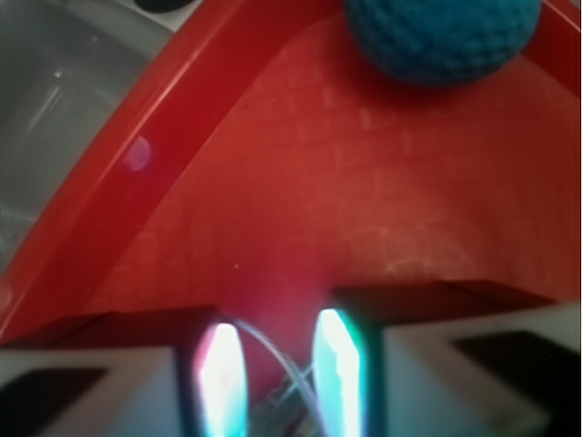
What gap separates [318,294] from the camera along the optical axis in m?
0.07

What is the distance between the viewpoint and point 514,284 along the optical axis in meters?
0.06

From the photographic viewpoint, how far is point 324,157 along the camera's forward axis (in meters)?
0.07

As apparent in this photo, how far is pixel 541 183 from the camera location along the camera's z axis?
2.44 inches

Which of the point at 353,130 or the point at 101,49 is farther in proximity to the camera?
the point at 101,49

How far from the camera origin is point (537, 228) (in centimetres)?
6.1

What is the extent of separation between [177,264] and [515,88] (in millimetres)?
94

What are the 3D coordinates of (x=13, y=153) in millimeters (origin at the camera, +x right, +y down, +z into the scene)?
(-168, -44, 176)

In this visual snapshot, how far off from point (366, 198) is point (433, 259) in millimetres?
20

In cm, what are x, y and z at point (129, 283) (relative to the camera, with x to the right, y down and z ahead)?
(-4.0, 1.6, 8.0)

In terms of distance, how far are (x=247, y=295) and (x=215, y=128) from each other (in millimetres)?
45

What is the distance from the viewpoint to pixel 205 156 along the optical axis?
0.265 feet

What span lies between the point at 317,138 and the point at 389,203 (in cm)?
2.4

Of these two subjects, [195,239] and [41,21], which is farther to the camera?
[41,21]

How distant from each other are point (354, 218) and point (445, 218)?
20 mm

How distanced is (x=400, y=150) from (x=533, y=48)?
43mm

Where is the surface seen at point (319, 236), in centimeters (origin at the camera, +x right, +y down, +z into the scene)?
(1.0, 0.3, 7.1)

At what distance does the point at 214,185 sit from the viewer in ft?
0.26

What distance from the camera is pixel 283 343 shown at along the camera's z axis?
0.226 feet

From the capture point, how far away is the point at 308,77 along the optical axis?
78mm
